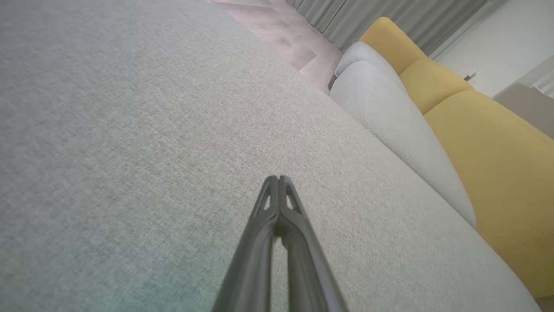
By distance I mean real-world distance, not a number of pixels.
Please estimate how far the spot at x=440, y=59 lies from the spot at x=376, y=46. A rough figure will do.
Just about 0.9 meters.
Please estimate how far the spot at x=427, y=67 lies from the spot at x=339, y=81. A rough figure will do.
Just about 1.3 meters.
Please estimate how far the spot at x=405, y=140 lies from the spot at x=411, y=117. A rough figure will do.
Just about 0.3 meters.
What's the camera depth reading for the spot at x=440, y=59? A rough figure will do.
Its depth is about 2.5 meters.
Can you tell how far the spot at x=391, y=273 is from the camera? A rough figure will do.
0.2 meters or so.
Would the spot at x=339, y=81 be farther from the viewpoint than the spot at x=405, y=140?
yes
The spot at x=427, y=67 is less than 2.7 meters from camera, true?
yes
